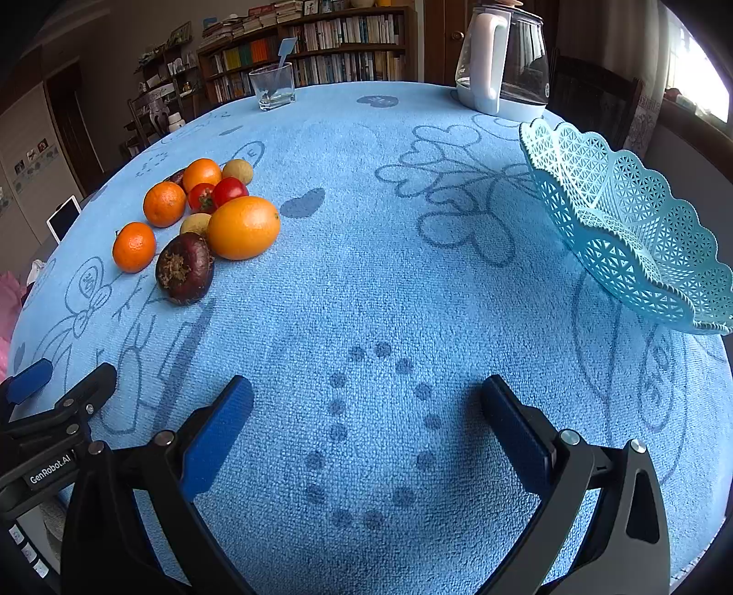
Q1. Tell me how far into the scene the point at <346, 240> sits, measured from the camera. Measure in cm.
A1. 16.1

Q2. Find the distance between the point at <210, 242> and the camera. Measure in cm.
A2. 14.4

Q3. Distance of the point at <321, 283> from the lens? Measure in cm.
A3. 14.3

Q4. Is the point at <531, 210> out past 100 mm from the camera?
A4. yes

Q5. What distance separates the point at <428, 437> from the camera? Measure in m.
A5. 0.094

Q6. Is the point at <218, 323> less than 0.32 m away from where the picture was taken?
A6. yes

